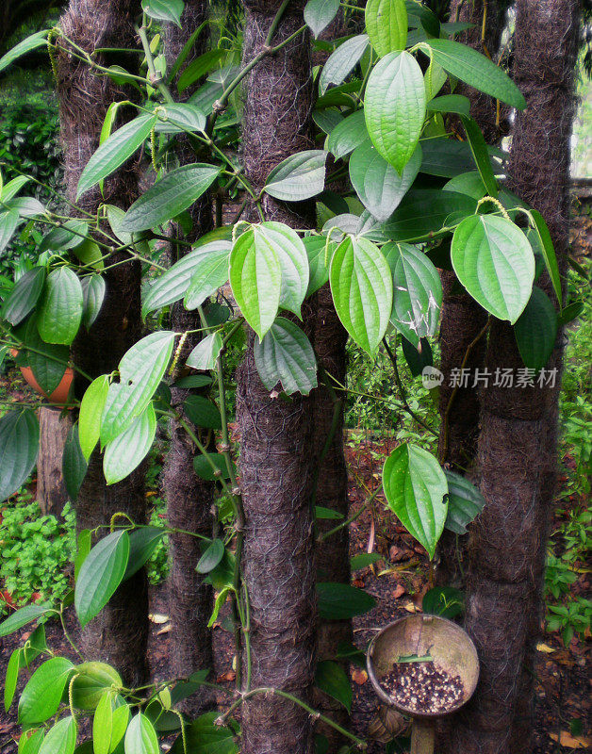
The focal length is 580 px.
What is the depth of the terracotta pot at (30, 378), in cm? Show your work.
Edges: (10, 354), (73, 375)
True size ≈ 30.5 cm
Size in the image = √((73 - 10)² + (375 - 354)²) = 66 px
Distance from the camera = focal length × true size / size in the image = 580 × 30.5 / 66 = 268.0 cm
